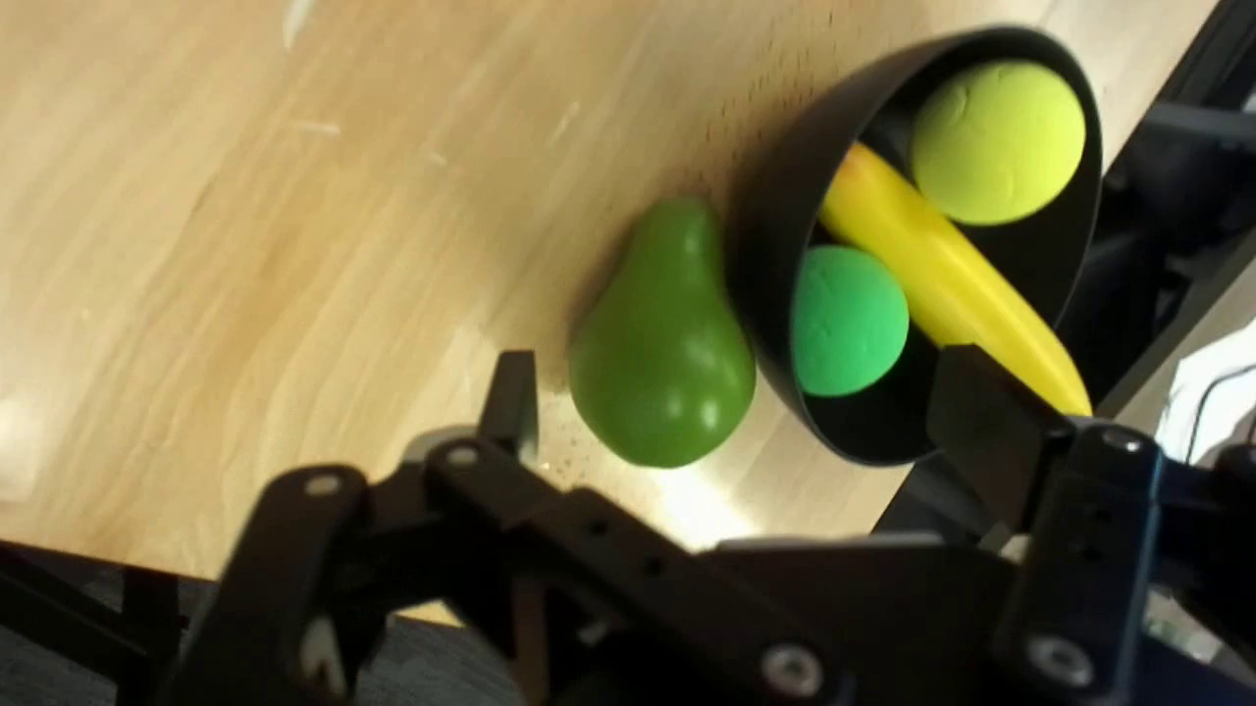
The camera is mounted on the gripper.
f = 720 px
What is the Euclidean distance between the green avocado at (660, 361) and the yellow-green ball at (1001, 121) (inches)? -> 5.3 inches
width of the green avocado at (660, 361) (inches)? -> 2.4 inches
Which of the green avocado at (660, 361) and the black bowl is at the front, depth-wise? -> the green avocado
